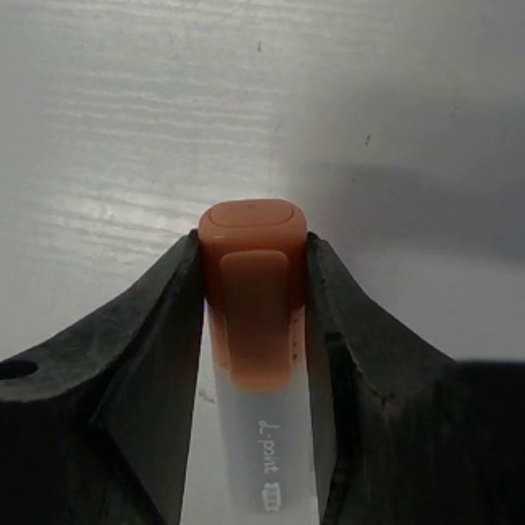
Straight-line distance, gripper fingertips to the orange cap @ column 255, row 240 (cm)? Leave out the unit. 1.6
